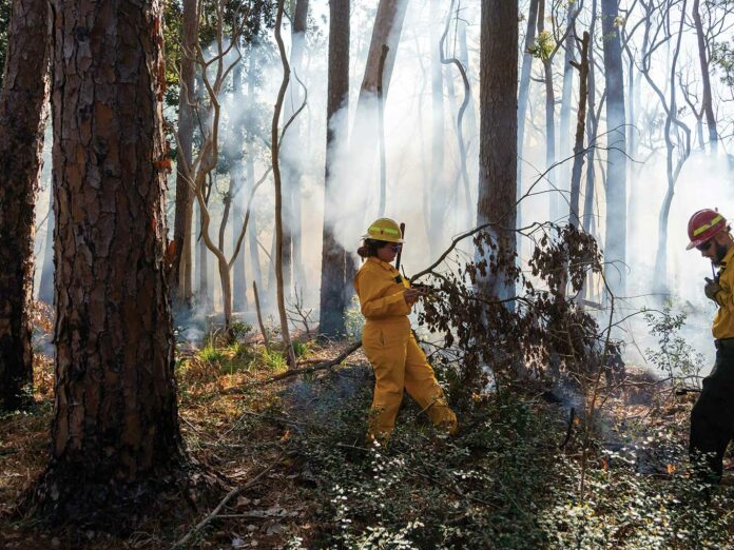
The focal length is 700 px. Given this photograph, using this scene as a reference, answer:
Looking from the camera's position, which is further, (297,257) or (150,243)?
(297,257)

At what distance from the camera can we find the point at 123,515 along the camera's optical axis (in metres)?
3.76

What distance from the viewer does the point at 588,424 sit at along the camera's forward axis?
447 centimetres

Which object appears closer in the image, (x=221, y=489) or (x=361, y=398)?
(x=221, y=489)

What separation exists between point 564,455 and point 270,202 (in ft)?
127

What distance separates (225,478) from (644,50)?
2557 cm

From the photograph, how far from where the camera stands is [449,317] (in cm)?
641

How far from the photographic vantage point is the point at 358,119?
1214 cm

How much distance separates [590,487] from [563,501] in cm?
27

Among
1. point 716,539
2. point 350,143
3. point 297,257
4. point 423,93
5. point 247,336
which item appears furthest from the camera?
point 423,93

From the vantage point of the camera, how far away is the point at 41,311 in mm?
8346

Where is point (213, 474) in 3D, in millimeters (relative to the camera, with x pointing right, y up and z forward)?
(-888, -1162, 4241)

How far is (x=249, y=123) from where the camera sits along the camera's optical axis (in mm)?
29538

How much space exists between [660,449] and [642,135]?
3443cm

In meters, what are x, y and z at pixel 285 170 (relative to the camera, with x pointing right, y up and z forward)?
(-2.83, 3.69, 24.72)

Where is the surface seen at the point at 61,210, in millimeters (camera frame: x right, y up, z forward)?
(-1547, 334, 3685)

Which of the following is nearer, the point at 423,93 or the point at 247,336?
the point at 247,336

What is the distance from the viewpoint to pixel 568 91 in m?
32.4

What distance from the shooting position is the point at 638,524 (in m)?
3.84

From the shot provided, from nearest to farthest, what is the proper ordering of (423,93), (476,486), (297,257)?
1. (476,486)
2. (297,257)
3. (423,93)

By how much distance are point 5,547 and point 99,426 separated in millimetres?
667

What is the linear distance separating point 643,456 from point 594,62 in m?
22.9

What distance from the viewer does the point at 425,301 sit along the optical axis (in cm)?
635
